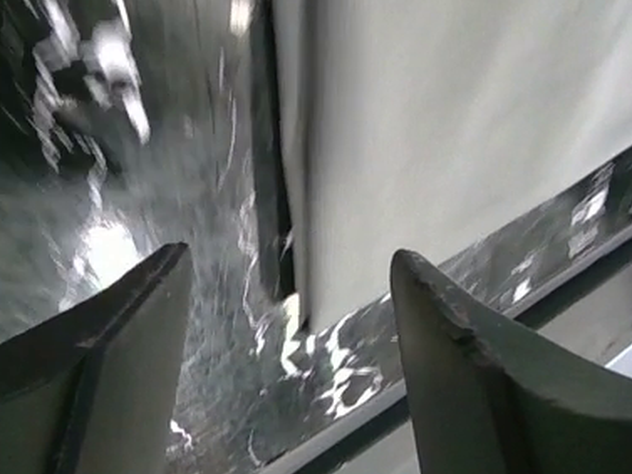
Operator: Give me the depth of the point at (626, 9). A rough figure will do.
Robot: Close to 0.23 metres.
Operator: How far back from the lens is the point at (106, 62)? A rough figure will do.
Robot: Around 0.13 metres.
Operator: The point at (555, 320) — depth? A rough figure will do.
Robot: It's about 0.39 metres away.
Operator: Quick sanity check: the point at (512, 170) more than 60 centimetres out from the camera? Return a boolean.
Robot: False
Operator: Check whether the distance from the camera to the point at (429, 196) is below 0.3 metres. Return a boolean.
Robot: True
